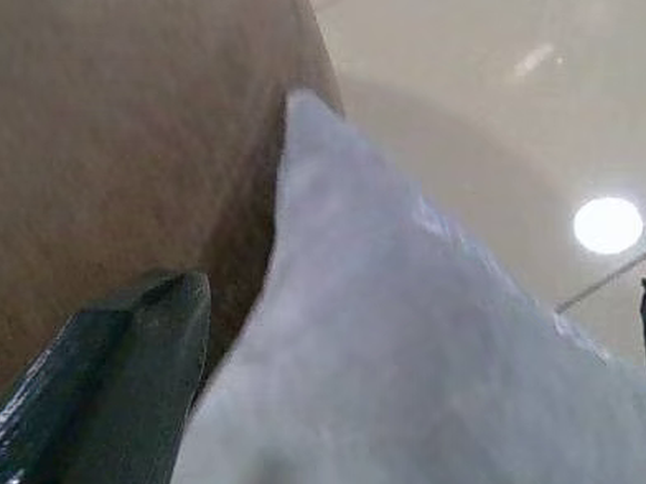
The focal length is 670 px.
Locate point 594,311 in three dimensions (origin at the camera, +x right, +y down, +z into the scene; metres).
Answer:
(0.229, 0.060, 0.556)

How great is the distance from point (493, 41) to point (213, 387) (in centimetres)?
67.2

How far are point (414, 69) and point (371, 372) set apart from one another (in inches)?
25.06

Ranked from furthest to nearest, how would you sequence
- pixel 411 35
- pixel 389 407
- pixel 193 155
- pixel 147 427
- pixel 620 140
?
pixel 411 35, pixel 620 140, pixel 193 155, pixel 389 407, pixel 147 427

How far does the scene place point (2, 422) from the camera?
0.067m

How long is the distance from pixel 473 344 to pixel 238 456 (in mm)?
88

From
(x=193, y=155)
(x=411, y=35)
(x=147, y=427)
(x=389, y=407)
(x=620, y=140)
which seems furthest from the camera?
(x=411, y=35)

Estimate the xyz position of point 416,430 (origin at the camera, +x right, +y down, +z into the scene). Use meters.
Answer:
(0.029, 0.058, 0.206)

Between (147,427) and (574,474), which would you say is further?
(574,474)

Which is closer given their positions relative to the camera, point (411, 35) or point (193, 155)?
point (193, 155)

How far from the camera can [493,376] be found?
231 mm

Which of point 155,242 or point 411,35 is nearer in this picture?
point 155,242

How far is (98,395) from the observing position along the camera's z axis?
0.232 feet

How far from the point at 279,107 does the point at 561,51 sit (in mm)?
561

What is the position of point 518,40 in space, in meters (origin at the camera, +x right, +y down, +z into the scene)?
(0.228, -0.236, 0.770)

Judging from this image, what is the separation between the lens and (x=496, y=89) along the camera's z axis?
74.0 centimetres

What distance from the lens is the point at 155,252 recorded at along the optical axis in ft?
0.777

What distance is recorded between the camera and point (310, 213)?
24.9cm

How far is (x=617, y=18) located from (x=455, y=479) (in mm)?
695

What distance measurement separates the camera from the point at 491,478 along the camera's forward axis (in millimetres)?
215

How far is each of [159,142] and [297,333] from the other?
9.0 cm

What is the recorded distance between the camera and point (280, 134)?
0.282 m

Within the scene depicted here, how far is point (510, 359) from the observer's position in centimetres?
24.0
